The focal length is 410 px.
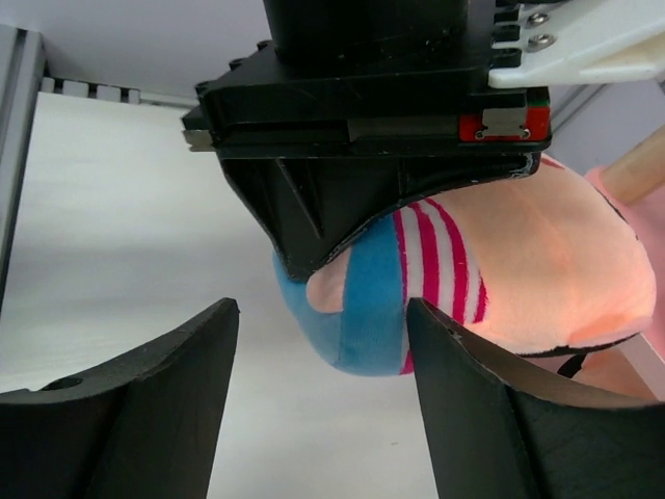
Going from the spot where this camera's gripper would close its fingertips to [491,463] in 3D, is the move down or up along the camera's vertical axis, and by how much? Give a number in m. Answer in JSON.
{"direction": "down", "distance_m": 0.019}

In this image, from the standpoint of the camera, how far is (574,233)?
0.154m

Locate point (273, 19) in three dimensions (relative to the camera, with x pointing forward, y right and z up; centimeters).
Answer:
(10.4, -1.5, 6.0)

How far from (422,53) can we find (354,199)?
0.058 metres

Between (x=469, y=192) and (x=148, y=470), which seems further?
(x=469, y=192)

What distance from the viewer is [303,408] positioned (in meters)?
0.313

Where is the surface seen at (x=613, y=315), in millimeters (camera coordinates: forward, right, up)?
(155, 108, -24)

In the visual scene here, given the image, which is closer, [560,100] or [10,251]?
[10,251]

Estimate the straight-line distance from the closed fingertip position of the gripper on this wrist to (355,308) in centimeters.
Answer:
1.2

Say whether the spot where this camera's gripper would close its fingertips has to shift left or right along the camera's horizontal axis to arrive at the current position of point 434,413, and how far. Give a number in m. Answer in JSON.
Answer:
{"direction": "right", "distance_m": 0.033}

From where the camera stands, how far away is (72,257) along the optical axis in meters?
0.307

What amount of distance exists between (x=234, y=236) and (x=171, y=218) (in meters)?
0.055

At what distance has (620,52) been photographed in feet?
0.258

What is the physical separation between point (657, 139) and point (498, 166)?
0.205 m

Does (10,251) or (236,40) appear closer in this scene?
(10,251)

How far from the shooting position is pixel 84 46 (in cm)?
42.7

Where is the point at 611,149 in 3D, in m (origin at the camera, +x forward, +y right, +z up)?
(0.615, 0.426, 0.158)

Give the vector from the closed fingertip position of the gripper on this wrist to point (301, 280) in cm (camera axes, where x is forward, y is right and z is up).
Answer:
(3.1, -1.0, 0.8)

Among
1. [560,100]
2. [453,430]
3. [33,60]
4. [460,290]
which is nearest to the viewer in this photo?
[453,430]

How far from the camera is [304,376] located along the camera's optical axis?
0.325 m

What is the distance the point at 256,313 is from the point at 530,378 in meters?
0.278

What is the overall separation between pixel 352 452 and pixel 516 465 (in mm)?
271

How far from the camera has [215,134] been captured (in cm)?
10.9

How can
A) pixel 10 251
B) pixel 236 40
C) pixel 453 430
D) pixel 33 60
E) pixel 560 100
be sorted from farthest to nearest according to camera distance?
pixel 560 100 → pixel 236 40 → pixel 33 60 → pixel 10 251 → pixel 453 430

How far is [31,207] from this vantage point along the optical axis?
0.314m

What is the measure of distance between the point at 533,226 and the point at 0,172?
0.381 metres

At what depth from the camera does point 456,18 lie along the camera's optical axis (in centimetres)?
9.9
